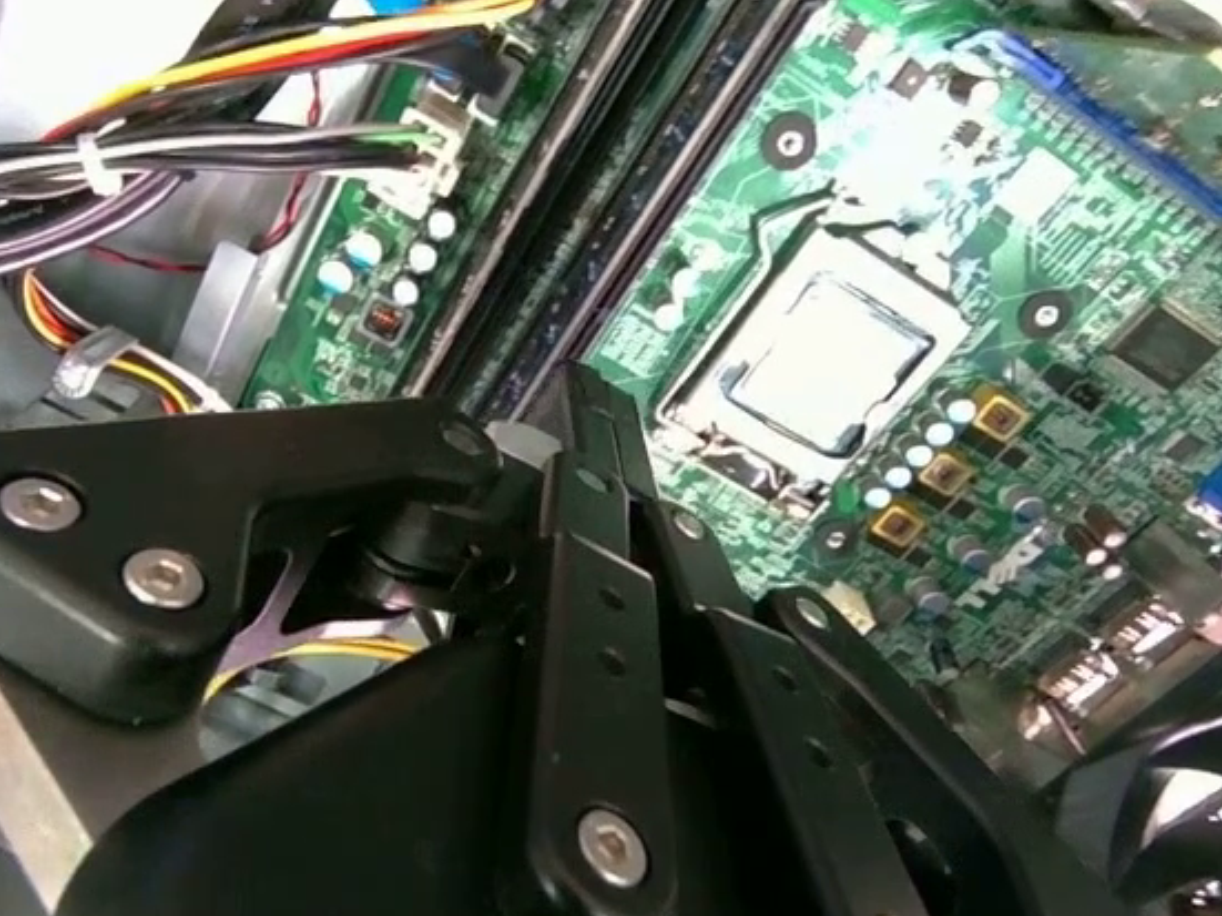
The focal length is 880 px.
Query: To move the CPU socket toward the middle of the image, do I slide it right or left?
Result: left
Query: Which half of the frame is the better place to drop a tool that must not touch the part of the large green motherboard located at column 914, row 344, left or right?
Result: left
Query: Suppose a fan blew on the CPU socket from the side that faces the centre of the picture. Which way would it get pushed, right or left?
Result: right
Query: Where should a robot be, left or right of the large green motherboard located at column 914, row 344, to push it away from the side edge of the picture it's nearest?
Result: right
